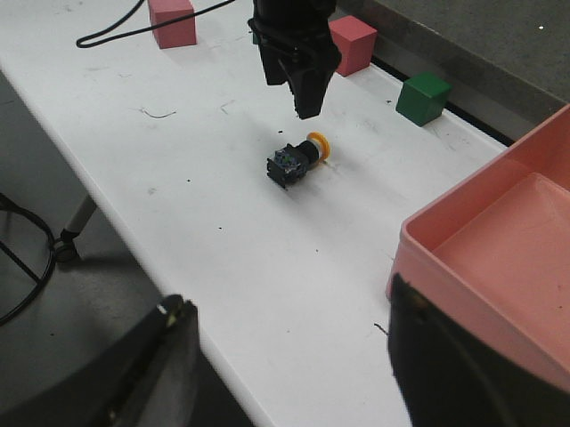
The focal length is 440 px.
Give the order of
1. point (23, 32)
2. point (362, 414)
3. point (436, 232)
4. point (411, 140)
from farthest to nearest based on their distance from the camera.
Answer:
point (23, 32), point (411, 140), point (436, 232), point (362, 414)

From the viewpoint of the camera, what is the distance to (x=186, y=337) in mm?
104

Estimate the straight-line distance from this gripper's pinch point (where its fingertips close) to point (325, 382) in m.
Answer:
0.29

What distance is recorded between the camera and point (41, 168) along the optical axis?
1513mm

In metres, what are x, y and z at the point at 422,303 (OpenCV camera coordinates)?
(0.032, 0.023, 0.100)

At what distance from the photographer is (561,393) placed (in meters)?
0.07

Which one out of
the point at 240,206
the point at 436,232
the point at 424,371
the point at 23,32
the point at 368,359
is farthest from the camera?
the point at 23,32

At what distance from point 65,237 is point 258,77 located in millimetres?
878

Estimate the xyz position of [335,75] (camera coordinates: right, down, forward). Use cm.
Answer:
(8.3, -20.2, 69.3)

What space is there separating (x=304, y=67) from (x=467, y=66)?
0.30 meters

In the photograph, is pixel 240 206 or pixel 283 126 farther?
pixel 283 126

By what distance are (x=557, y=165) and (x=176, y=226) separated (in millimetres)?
463

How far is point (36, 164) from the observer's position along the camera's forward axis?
5.010ft

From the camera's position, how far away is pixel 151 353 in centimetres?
8.4

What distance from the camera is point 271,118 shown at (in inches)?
24.12

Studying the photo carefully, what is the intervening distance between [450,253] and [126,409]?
454 mm

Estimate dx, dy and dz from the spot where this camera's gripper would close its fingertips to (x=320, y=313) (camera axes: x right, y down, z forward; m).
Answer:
(0.034, 0.075, 0.308)

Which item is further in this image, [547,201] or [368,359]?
[547,201]

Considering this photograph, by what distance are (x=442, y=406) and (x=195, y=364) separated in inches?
2.40

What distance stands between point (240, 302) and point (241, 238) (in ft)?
0.25

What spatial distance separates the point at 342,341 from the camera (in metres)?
0.41

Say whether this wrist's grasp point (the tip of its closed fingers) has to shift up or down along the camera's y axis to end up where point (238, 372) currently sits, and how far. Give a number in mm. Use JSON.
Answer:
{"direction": "down", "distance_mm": 115}

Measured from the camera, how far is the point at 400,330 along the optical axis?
0.341 ft

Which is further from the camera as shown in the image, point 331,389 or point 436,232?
point 436,232

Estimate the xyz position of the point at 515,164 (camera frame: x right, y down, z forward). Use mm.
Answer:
(254, -43, 482)

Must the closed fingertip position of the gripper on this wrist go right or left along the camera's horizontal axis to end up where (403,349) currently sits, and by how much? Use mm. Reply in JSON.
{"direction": "right", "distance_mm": 25}

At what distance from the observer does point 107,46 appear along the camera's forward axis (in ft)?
2.27
